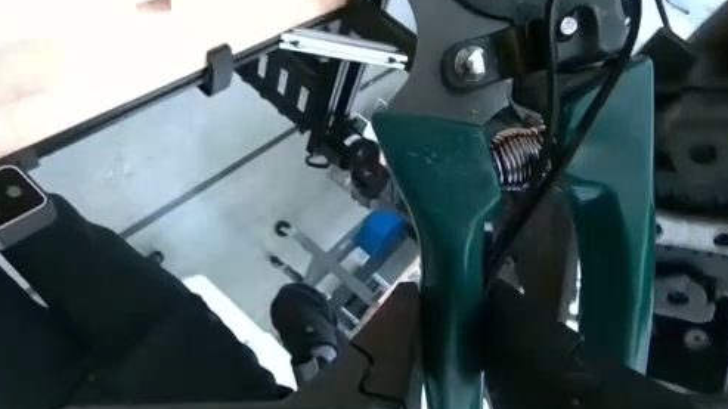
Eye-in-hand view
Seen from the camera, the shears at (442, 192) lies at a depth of 9 cm.
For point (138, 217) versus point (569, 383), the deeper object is point (138, 217).
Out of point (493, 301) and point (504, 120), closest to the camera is point (493, 301).
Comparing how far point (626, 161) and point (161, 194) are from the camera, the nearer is point (626, 161).
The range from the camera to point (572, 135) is 10 cm.
